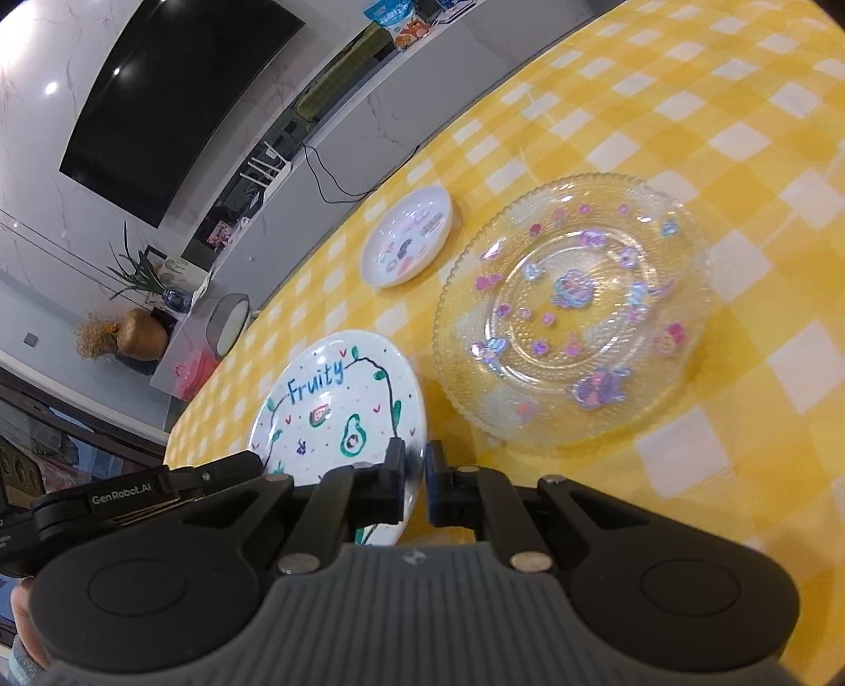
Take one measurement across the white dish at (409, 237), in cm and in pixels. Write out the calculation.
True span ≈ 9.8 cm
Edges: (371, 286), (444, 189)
Span in the image = √((444 - 371)² + (286 - 189)²) = 121 px
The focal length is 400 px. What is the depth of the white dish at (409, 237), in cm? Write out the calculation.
Depth = focal length × true span / span in the image = 400 × 9.8 / 121 = 32.4 cm
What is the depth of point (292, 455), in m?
0.207
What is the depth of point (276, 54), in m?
1.145
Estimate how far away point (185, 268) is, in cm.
184.8
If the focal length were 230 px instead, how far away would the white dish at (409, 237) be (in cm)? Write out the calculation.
Depth = focal length × true span / span in the image = 230 × 9.8 / 121 = 18.6 cm
